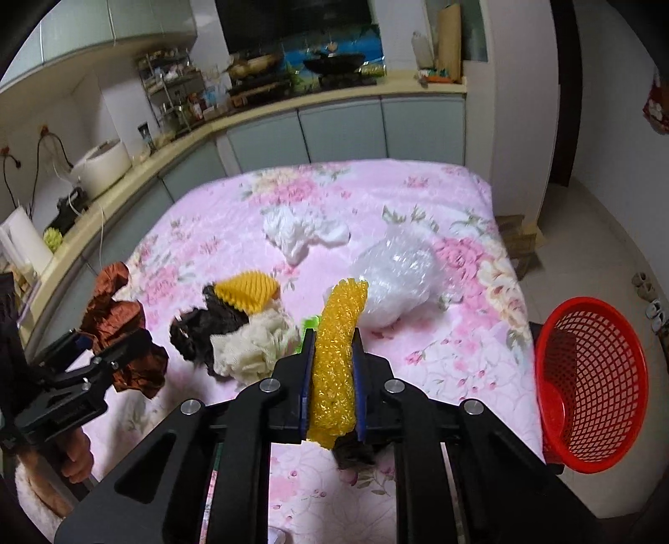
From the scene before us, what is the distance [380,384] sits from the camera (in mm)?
80

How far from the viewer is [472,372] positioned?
0.568ft

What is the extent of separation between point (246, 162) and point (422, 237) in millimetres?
1126

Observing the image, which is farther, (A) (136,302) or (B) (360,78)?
(B) (360,78)

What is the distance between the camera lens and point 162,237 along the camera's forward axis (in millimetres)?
434

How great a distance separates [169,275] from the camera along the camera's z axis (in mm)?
347

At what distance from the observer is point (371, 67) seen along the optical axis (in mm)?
1137

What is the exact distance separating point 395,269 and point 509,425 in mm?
154

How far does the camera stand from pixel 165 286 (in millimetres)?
331

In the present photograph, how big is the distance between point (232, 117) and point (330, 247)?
1.068 m

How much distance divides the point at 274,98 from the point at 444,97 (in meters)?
0.797

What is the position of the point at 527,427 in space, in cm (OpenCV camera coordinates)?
(14.7, 11.5, 12.6)

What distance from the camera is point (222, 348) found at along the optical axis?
6.97 inches

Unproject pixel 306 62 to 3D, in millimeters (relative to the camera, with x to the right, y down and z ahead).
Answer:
(-124, -1023, 922)

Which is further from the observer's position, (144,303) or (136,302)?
(144,303)

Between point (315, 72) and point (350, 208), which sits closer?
point (350, 208)

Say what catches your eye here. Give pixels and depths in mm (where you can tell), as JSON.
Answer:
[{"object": "clear plastic bag", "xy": [397, 280]}, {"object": "dark wad", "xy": [205, 331], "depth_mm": 190}, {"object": "red mesh basket", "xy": [593, 385]}, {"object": "cream wad", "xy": [251, 342], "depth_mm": 174}, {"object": "yellow foam net", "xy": [334, 355]}, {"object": "brown paper wad", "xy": [121, 334], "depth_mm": 134}]

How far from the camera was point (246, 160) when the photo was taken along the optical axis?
1.133m
